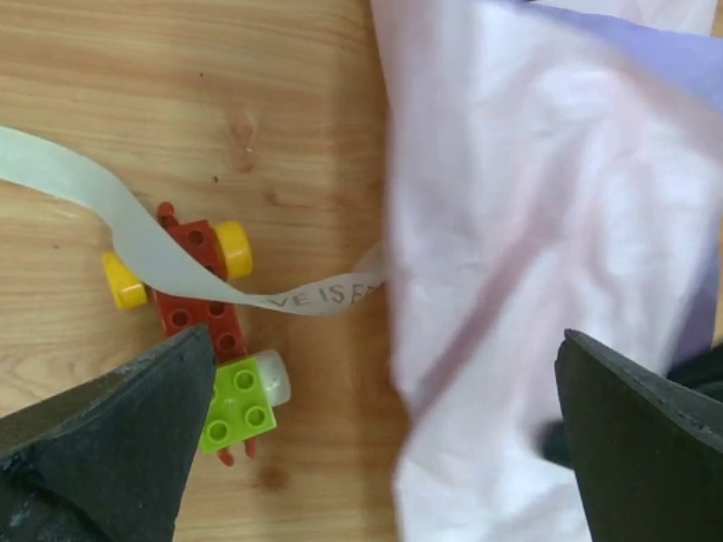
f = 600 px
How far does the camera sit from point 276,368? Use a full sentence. The distance from the camera to point 276,368 comes out to 26.8 cm.
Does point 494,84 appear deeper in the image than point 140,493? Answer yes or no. yes
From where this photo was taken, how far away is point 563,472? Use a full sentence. From the lens, point 563,472 is about 21.4 cm away.
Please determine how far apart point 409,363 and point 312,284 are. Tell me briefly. Straight-line distance, point 409,363 to point 312,284: 11.5 cm.
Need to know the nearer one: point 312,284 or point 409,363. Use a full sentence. Looking at point 312,284 and point 409,363, the camera sits closer to point 409,363.
